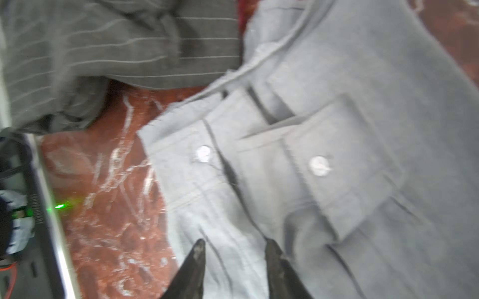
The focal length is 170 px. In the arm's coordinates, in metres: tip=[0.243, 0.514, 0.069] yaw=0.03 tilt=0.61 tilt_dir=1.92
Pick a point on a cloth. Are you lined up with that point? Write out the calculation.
Cloth: at (321, 150)
Going straight down, the gripper lands at: (239, 229)
Offset right in the picture ≈ 0.057 m
Offset up in the picture ≈ 0.052 m
Picture right, in the arm's axes = (cos(yaw), sin(yaw)) = (cos(0.03), sin(0.03)) = (1.000, 0.030)
Picture up, in the arm's axes = (-sin(yaw), cos(yaw)) = (-0.030, 1.000)
Move = offset right × picture right + offset up × picture up = 0.057 × (1.000, 0.030) + 0.052 × (-0.030, 1.000) = (0.055, 0.054) m
New position = tip + move = (0.243, 0.514) + (0.055, 0.054) = (0.298, 0.568) m
Distance to move = √(0.055² + 0.054²) = 0.077 m
Lined up (within 0.02 m)? 0.077 ≥ 0.02, so no
